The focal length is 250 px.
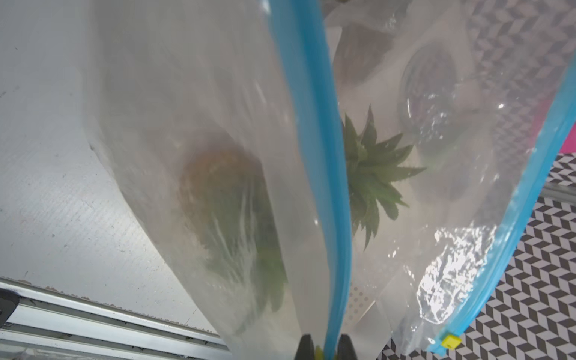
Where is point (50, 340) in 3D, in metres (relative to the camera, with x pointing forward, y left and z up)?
(0.308, 0.280, -0.178)

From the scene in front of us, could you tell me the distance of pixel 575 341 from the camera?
486 millimetres

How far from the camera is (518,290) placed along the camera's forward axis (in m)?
0.600

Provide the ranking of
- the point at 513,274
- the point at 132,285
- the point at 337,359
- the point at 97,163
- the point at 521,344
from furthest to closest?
the point at 513,274, the point at 521,344, the point at 132,285, the point at 97,163, the point at 337,359

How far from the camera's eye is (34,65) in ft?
0.811

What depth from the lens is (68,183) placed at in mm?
280

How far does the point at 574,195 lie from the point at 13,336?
110.5 cm

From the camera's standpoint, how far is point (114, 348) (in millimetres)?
346

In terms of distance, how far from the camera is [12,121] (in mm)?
250

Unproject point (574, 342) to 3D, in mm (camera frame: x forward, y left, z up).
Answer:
(486, -636, -336)

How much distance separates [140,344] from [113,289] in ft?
0.321

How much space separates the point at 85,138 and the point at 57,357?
0.254m

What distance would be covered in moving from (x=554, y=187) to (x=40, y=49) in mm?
1040

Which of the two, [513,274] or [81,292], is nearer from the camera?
[81,292]

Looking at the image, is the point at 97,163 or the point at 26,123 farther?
the point at 97,163

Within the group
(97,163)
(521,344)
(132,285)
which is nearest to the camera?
(97,163)

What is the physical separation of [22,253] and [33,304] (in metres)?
0.061

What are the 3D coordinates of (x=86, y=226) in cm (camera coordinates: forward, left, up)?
(29.7, 22.4, -5.0)

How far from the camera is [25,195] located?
0.267m

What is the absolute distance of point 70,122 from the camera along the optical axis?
0.268 metres

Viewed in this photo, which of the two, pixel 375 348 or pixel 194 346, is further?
pixel 375 348

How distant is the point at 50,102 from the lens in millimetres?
258

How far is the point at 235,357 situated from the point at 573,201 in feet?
2.960
